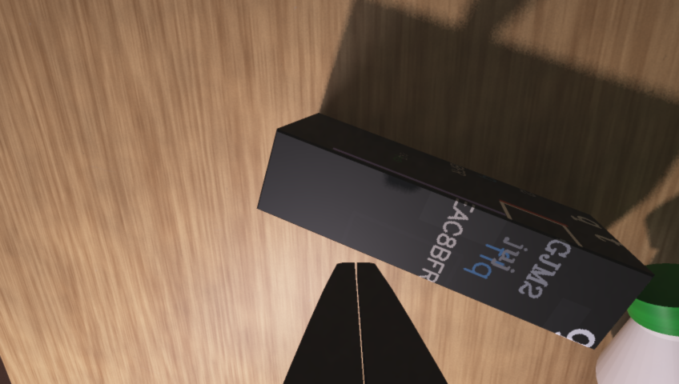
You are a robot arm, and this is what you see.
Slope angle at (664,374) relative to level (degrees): 48
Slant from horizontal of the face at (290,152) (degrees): 0
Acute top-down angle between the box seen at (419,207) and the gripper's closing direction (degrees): 19
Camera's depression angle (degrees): 67
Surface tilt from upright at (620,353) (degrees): 2
